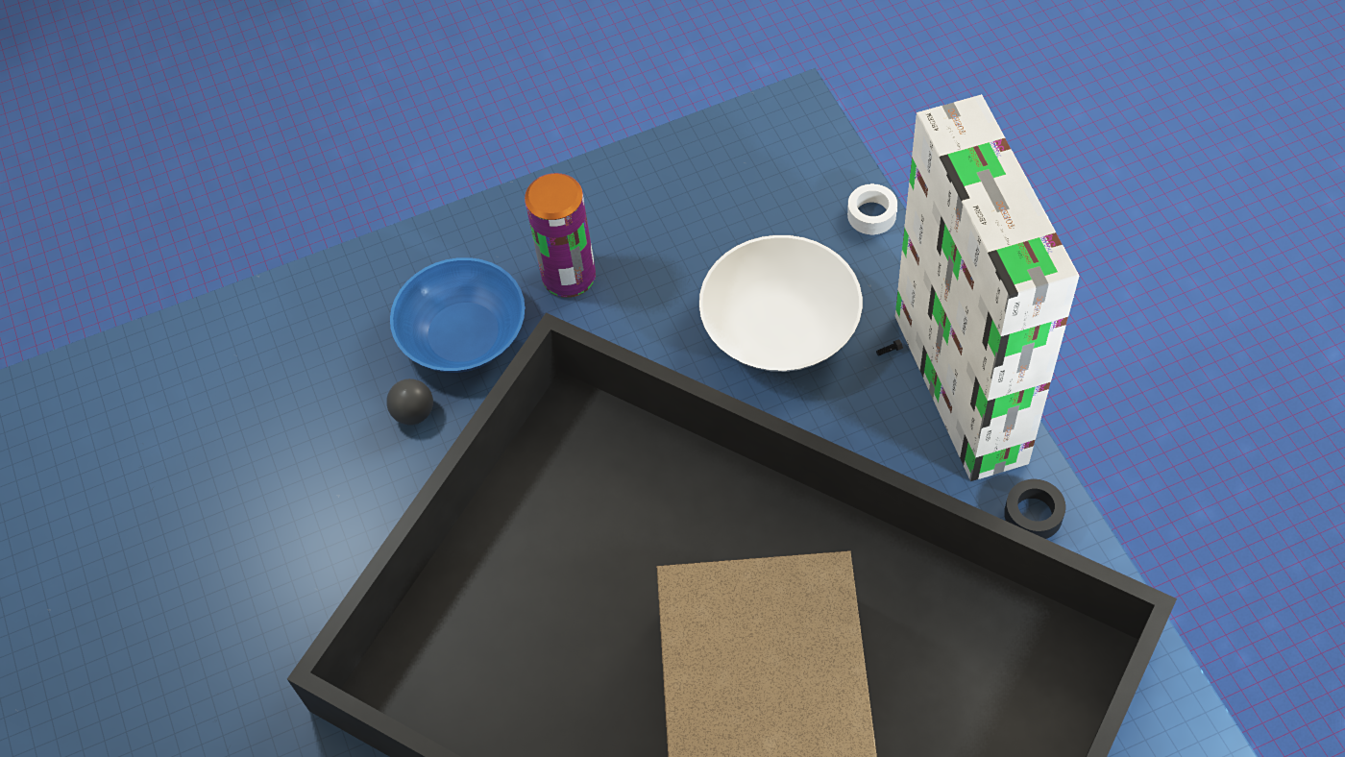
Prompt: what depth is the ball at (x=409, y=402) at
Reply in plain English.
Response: The estimated depth of the ball at (x=409, y=402) from the camera is 1.52 m.

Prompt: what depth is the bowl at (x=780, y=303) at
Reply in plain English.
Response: The estimated depth of the bowl at (x=780, y=303) from the camera is 1.59 m.

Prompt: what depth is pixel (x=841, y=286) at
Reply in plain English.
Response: The estimated depth of pixel (x=841, y=286) from the camera is 1.57 m.

